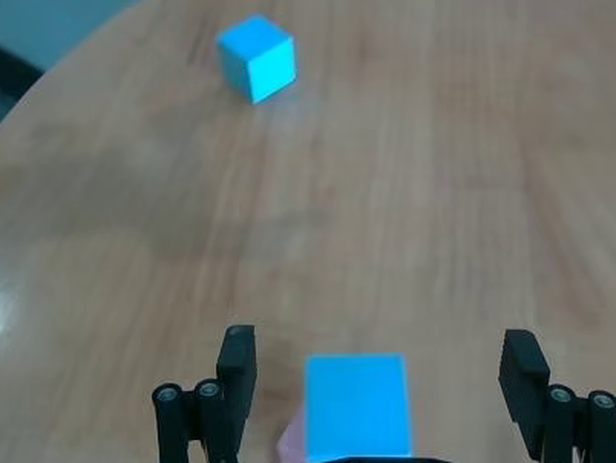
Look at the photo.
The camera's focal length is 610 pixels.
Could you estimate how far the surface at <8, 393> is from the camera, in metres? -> 0.254 metres
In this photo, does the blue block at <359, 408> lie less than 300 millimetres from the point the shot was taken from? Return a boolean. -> true
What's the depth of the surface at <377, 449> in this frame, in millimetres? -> 177 millimetres
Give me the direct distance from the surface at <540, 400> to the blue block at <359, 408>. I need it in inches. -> 2.2 inches
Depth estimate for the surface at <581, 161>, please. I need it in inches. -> 12.1 inches
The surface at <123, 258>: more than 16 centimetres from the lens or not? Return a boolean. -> true
